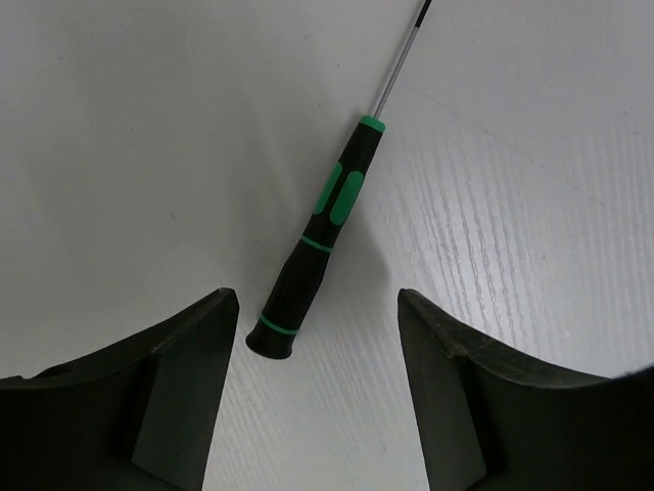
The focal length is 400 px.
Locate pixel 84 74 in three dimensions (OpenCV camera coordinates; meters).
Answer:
(-0.093, -0.067, 0.150)

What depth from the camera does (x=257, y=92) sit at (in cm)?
15.2

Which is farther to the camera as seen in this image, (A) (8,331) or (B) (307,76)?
(A) (8,331)

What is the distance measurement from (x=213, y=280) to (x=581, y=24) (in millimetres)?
174

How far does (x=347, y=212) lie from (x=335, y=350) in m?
0.06

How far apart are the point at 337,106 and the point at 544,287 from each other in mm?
114

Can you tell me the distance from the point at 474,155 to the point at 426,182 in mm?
21

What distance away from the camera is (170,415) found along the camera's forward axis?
0.09 m

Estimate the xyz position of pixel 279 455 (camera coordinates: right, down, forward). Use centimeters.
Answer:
(-2.4, 9.6, 18.7)

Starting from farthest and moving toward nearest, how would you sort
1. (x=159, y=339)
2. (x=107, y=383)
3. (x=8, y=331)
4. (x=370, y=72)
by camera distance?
(x=8, y=331), (x=370, y=72), (x=159, y=339), (x=107, y=383)

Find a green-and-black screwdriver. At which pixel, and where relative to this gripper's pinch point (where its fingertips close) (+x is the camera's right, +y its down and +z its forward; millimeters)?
(325,230), offset (4, -24, 3)

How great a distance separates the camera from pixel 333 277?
0.17m

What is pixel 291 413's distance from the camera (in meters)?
0.18

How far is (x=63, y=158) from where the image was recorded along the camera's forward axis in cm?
15.7

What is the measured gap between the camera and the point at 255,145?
0.513 ft

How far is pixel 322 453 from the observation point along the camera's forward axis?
0.612 feet

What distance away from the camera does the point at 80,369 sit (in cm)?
7.4

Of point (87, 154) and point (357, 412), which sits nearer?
point (87, 154)
